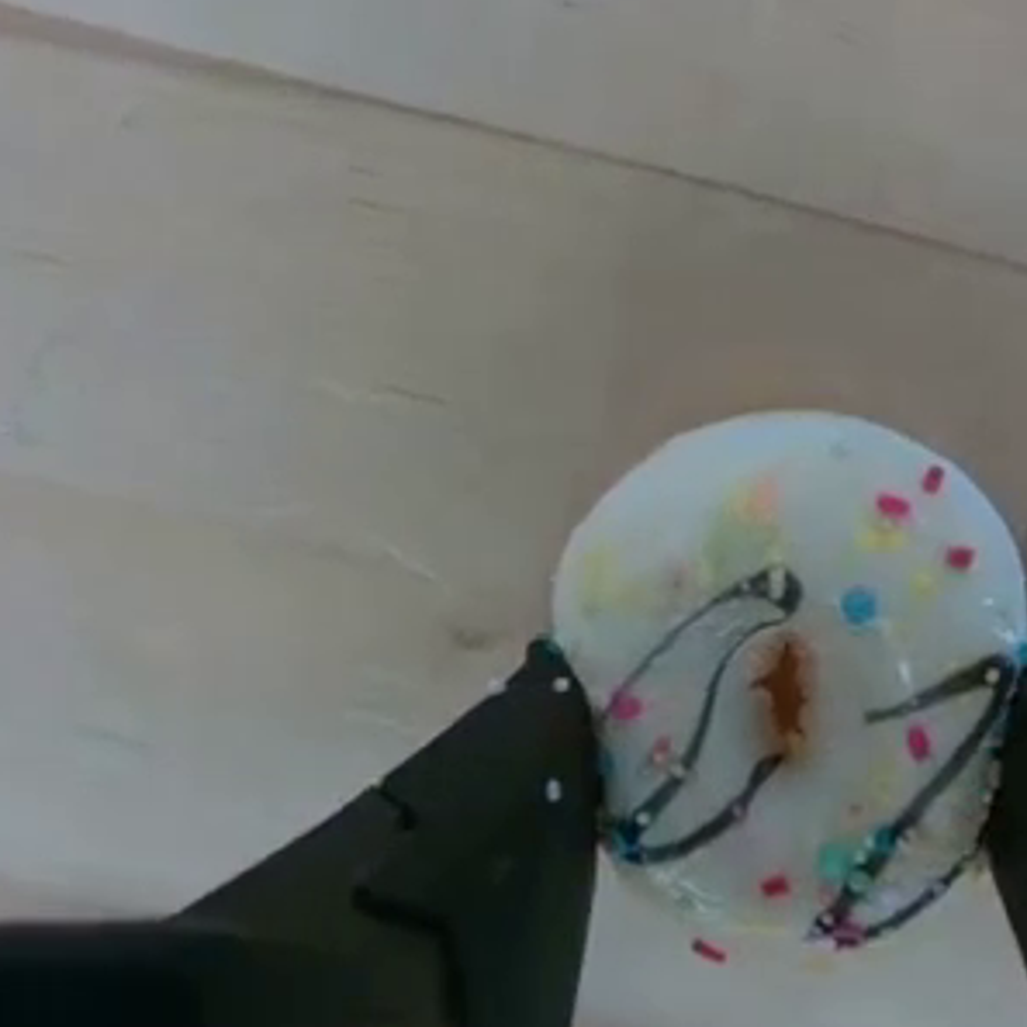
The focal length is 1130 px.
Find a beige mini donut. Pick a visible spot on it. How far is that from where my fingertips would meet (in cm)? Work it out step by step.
Where the fingertips would meet: at (779, 685), depth ≈ 10.9 cm
Beige mini donut: at (793, 586), depth ≈ 9.0 cm
Ahead = object depth - fingertip depth = 9.0 - 10.9 = -1.9 cm
Right of the fingertips ≈ -0.1 cm
Down from the fingertips ≈ -1.1 cm
Total distance = √(ahead² + right² + down²) = √((-1.9)² + (-0.1)² + (-1.1)²) = 2.2 cm
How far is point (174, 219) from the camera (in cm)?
10.1
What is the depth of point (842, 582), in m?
0.090
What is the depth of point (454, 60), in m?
0.095
